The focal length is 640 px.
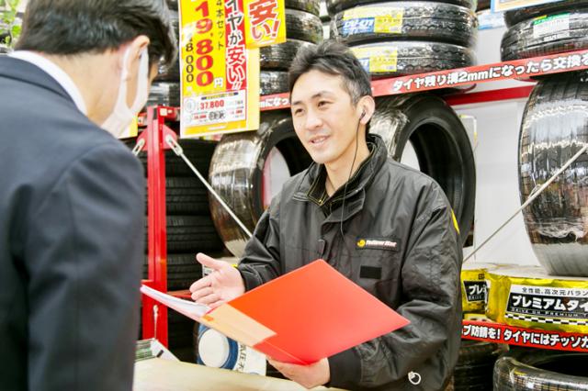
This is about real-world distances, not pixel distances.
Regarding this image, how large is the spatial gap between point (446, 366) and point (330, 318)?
0.58 metres

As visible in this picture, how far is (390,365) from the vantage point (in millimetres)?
1612

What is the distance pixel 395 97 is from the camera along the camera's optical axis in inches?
120

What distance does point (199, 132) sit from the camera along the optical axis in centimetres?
337

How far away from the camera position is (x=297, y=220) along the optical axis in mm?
1995

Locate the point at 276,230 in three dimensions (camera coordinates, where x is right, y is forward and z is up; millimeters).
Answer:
(-57, 2061, -113)

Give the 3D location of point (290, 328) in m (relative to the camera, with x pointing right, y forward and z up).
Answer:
(-0.01, 1.31, -0.27)

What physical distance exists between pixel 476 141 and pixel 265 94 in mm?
1249

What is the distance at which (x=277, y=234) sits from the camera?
2.06 metres

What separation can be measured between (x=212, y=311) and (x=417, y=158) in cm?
260

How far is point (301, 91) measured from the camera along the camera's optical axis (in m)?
2.04

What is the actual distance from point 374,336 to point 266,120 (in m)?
2.21

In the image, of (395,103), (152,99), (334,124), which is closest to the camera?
(334,124)

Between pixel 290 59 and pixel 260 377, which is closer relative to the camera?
pixel 260 377

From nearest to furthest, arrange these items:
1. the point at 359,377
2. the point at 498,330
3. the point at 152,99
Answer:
the point at 359,377, the point at 498,330, the point at 152,99

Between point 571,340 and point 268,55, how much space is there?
212 cm

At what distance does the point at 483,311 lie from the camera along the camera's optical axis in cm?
275

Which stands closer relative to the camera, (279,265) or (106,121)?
(106,121)

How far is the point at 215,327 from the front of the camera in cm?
134

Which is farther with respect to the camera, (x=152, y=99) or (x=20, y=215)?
(x=152, y=99)

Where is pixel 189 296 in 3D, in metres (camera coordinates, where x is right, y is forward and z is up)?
(-0.56, 3.43, -0.54)

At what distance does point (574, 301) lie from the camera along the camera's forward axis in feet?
7.29

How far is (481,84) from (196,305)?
2.69m
